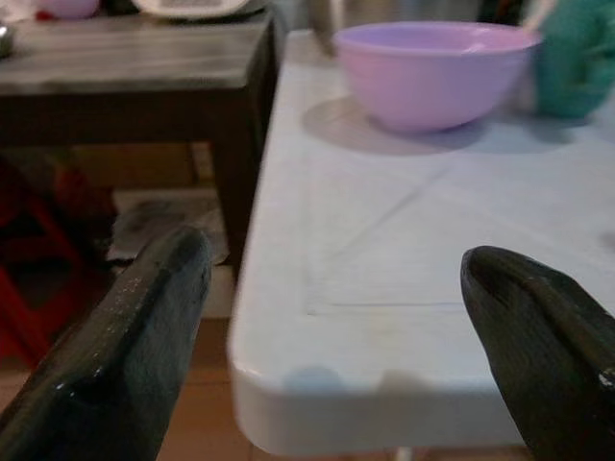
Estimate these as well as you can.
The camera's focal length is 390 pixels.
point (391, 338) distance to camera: 13.8 centimeters
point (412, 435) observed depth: 13.6 centimeters
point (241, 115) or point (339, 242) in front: point (339, 242)
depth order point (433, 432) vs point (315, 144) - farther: point (315, 144)
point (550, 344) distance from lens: 6.6 centimeters
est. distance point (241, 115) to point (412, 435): 44.0 centimeters
